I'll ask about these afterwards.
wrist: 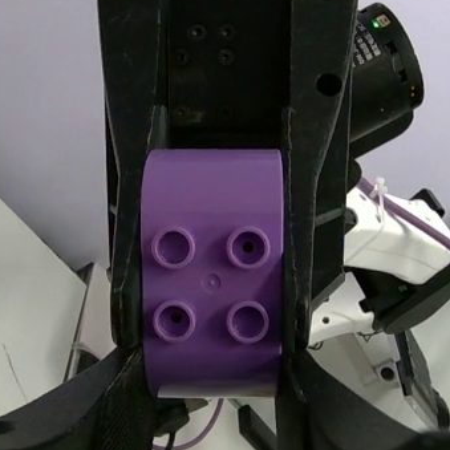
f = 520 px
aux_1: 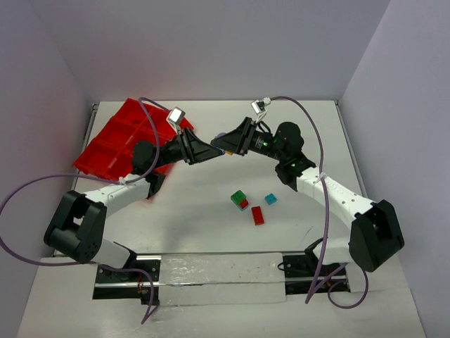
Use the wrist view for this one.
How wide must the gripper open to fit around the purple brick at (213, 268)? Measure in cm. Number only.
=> 3
